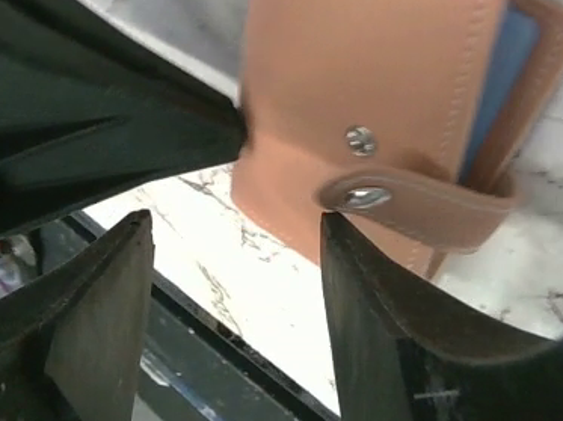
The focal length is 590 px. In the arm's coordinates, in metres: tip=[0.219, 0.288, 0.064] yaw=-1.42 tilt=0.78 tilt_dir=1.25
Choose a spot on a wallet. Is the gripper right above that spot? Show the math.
Wallet: pixel (402, 71)
Going straight down, the gripper lands at: (309, 173)
Gap right in the image ≈ 0.026 m
Gap up in the image ≈ 0.039 m
Image right, in the arm's axes = (cos(yaw), sin(yaw)) = (cos(-1.42), sin(-1.42)) = (0.150, -0.989)
Image up, in the arm's axes = (-sin(yaw), cos(yaw)) = (0.989, 0.150)
Move = gap right × image right + gap up × image up = 0.026 × (0.150, -0.989) + 0.039 × (0.989, 0.150) = (0.042, -0.020) m
Goal = tip + move = (0.219, 0.288) + (0.042, -0.020) = (0.261, 0.268) m
Length of the move = √(0.042² + (-0.020)²) = 0.047 m
Lined up (within 0.02 m)? 0.047 ≥ 0.02, so no
